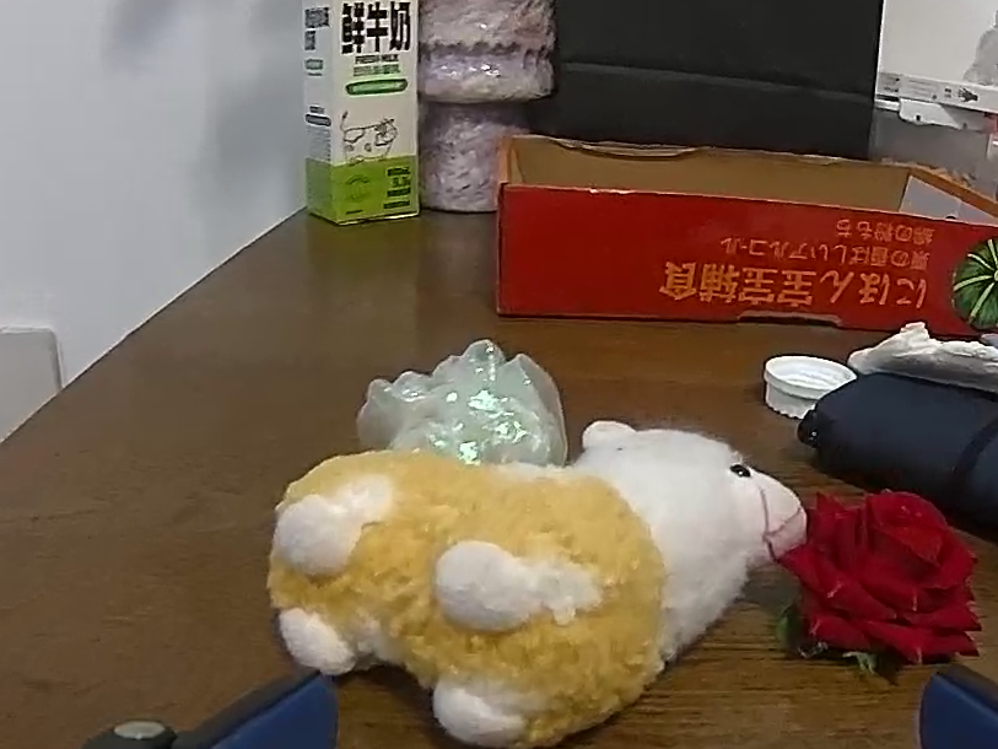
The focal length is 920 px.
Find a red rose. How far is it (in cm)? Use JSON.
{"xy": [883, 570], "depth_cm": 23.6}
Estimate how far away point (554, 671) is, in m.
0.179
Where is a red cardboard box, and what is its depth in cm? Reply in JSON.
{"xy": [604, 231], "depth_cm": 46.0}
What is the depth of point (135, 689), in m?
0.205
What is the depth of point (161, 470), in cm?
30.7
